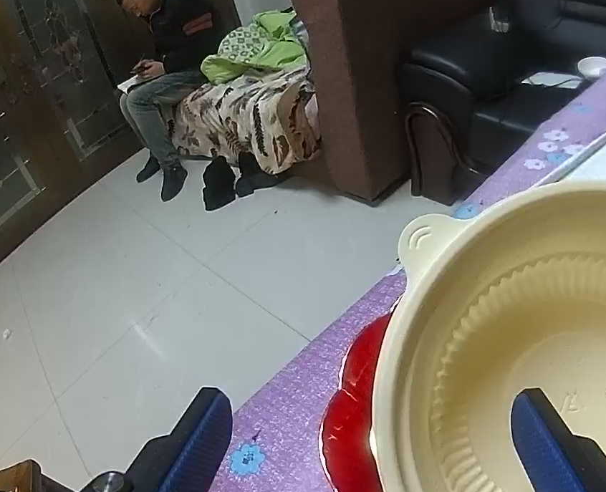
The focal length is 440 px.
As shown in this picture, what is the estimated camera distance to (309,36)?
1.247 meters

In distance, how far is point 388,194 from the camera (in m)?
1.623

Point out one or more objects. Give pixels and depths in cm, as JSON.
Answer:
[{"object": "seated man", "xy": [165, 55], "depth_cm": 200.3}]

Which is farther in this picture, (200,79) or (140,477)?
(200,79)

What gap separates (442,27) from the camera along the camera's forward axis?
1.363 meters

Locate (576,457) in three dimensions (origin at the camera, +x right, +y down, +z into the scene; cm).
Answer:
(5.4, 4.2, 6.8)

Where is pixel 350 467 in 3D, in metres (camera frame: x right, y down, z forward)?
(0.018, 0.094, 0.171)

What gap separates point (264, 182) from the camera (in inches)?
75.27

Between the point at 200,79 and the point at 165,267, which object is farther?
the point at 200,79

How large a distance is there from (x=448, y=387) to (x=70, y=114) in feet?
9.498

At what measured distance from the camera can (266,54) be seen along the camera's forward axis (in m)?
1.886

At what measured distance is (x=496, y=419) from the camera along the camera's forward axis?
141mm

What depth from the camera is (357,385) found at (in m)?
0.194

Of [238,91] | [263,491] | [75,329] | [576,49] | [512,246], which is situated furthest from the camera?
[238,91]

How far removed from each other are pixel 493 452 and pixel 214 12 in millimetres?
2369

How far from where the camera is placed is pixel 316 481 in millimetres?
197

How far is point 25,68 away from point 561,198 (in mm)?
2887

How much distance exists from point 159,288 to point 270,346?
1.957ft
